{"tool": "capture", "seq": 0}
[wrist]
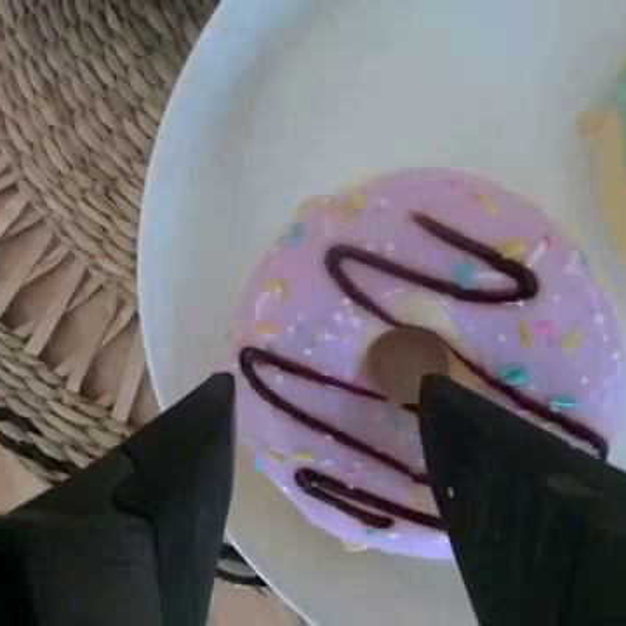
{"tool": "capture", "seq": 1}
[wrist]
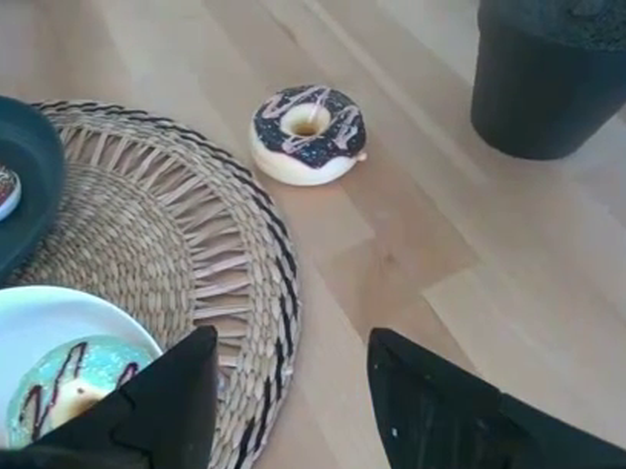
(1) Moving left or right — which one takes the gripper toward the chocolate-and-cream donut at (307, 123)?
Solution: Right.
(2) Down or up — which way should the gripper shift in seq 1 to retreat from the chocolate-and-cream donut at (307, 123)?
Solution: Down.
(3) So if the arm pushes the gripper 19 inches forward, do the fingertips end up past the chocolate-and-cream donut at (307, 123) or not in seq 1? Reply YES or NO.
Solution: YES.
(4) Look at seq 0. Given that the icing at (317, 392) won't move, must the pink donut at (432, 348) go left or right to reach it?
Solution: Left.
